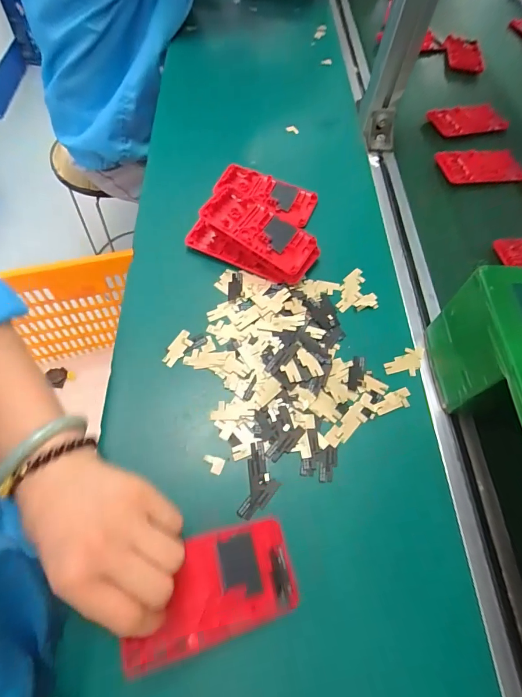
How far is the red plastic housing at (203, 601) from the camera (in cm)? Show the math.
Edges: (120, 643), (295, 575)
Real size: about 12.9 cm
Size in pixels = sqrt((295 - 120)^2 + (643 - 575)^2) = 188 px
Focal length: about 380 px
Depth = focal length * real size / size in pixels = 380 * 12.9 / 188 = 26.1 cm
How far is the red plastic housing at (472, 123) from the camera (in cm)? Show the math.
Edges: (430, 125), (501, 116)
Real size: about 10.9 cm
Size in pixels = sqrt((501 - 430)^2 + (125 - 116)^2) = 72 px
Depth = focal length * real size / size in pixels = 380 * 10.9 / 72 = 57.5 cm
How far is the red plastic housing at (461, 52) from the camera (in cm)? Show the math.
Edges: (444, 55), (482, 55)
Real size: about 6.7 cm
Size in pixels = 482 - 444 = 38 px
Depth = focal length * real size / size in pixels = 380 * 6.7 / 38 = 67.0 cm
